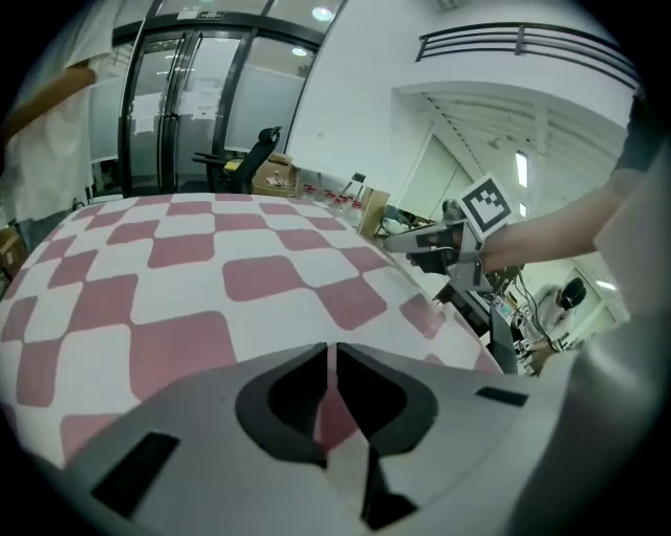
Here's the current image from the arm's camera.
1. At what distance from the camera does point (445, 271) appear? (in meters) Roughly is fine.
0.2 meters
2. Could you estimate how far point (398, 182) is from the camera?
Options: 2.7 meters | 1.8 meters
2.7 meters
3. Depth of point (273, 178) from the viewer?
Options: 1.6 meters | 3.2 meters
1.6 meters
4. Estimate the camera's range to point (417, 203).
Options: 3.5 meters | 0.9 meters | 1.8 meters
3.5 meters
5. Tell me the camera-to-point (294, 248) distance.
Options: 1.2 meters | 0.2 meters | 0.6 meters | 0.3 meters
0.2 meters
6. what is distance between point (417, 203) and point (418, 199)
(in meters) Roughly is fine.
0.1 meters
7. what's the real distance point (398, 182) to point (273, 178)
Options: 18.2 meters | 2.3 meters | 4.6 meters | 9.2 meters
2.3 meters
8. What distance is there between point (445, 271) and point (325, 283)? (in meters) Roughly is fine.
0.2 meters
